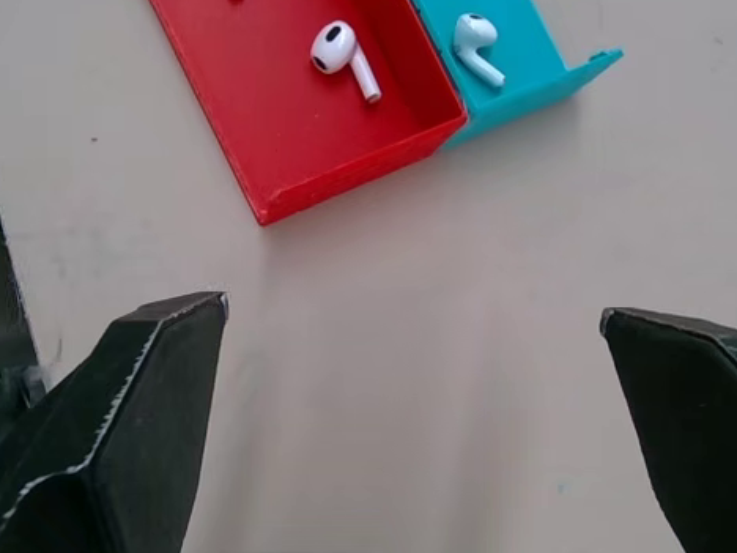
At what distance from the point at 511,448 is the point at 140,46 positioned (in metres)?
0.190

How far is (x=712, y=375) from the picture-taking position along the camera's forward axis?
2.91 inches

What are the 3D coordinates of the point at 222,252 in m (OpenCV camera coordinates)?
(-0.048, -0.008, 0.206)

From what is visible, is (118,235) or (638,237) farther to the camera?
(638,237)

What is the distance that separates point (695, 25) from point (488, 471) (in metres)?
0.227

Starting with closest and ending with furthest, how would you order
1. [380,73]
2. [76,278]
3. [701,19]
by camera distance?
[76,278]
[380,73]
[701,19]

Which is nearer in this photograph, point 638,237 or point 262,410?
point 262,410

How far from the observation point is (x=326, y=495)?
0.651 ft

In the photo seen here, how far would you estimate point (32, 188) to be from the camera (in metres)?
0.195

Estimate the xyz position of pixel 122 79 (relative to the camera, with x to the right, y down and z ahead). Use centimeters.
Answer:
(-8.3, -6.6, 20.9)

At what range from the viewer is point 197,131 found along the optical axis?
0.213 meters

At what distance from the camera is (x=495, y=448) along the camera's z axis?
0.711ft

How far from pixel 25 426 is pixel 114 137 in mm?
164

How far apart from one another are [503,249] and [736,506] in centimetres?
16.7

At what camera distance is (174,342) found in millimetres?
77

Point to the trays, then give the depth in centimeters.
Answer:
[303,123], 22.0 centimeters

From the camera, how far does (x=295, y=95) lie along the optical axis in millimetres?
222

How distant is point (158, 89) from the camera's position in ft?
0.694
